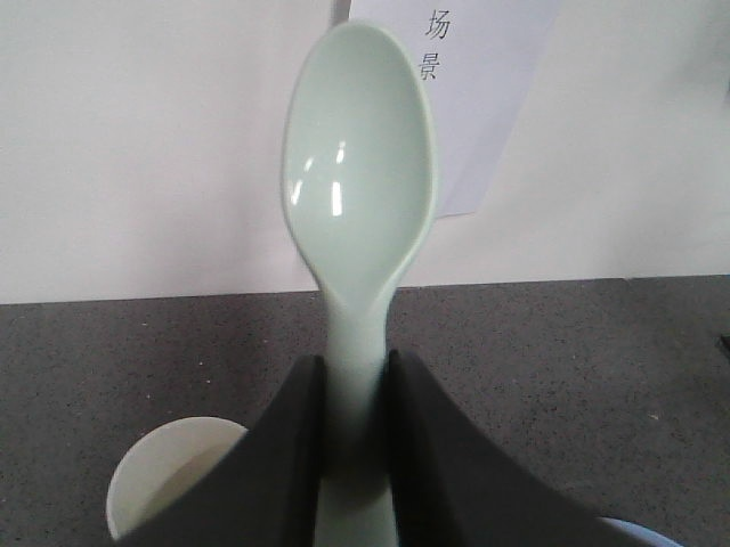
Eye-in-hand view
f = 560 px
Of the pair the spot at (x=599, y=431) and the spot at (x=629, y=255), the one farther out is the spot at (x=629, y=255).
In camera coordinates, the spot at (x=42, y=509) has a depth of 42 cm.
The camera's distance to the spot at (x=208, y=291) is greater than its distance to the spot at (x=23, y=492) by 17 cm.
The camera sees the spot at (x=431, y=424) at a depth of 9 cm.
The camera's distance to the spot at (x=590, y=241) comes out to 67 cm.
